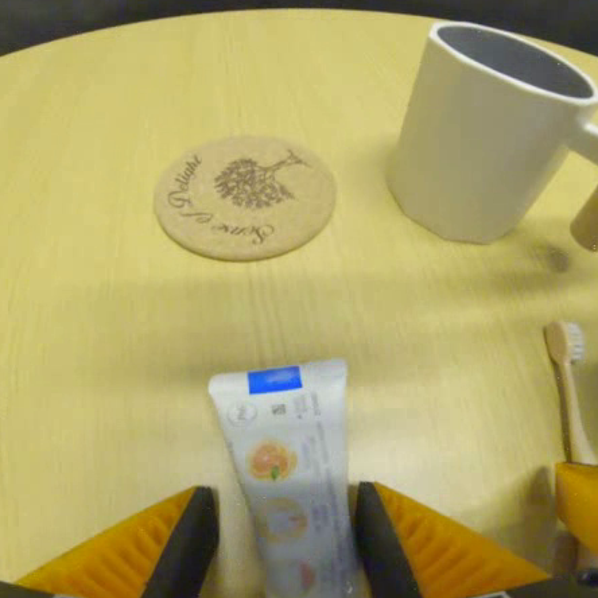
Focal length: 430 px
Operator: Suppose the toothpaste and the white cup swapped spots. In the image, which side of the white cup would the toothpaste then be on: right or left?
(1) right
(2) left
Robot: (1)
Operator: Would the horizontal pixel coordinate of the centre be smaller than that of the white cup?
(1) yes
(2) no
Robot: (1)
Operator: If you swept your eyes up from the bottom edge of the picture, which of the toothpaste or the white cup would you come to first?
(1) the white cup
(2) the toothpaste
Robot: (2)
